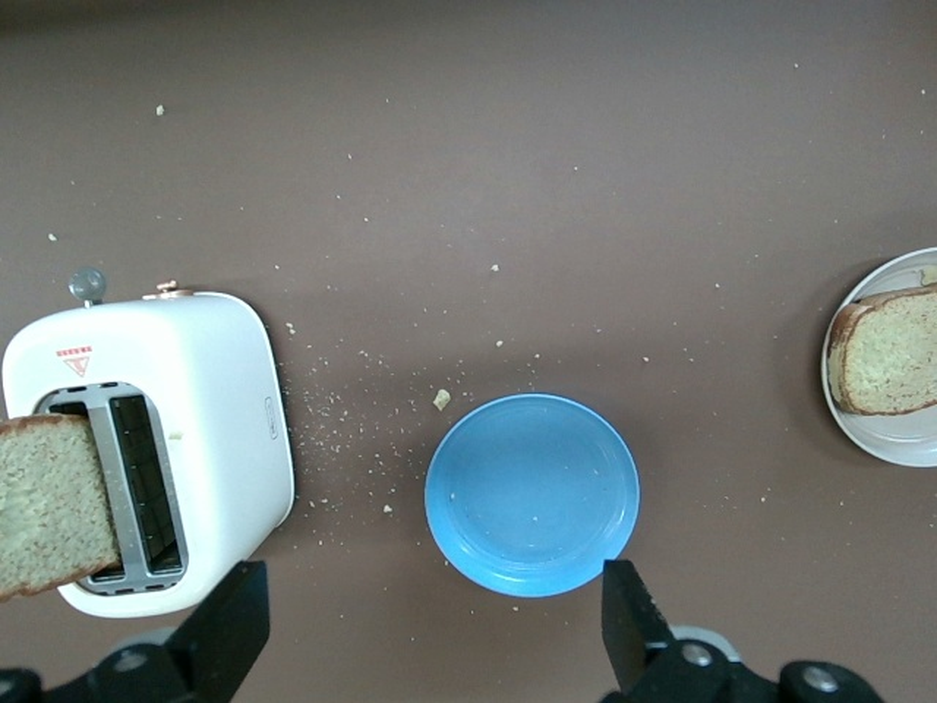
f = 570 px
gripper approach distance the toaster at (167, 372) (millimetres) ... 214
required vertical TCP shift to the toaster at (167, 372), wrist frame (millimetres; use signs: + is up) ... 34
the toaster at (167, 372) left-right offset relative to the gripper (millimetres; positive means right) ... -193
claw tip to the blue plate at (532, 479) distance (millimetres) ... 386
lateral gap from the jaws to the bread slice at (56, 530) (millimetres; positive means right) ... -254
